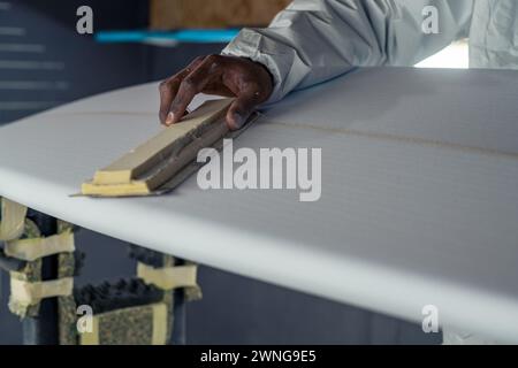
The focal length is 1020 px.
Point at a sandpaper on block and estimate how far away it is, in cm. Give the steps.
Position in the image: (165, 156)
Edges: (89, 196), (257, 115)
Span in pixels = sqrt((257 - 89)^2 + (196 - 115)^2) = 187 px
True span ≈ 20.0 cm
Depth = focal length * true span / span in pixels = 1020 * 20.0 / 187 = 109.1 cm
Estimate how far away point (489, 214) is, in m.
0.980
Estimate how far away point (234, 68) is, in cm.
121.4
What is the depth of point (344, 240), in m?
0.952
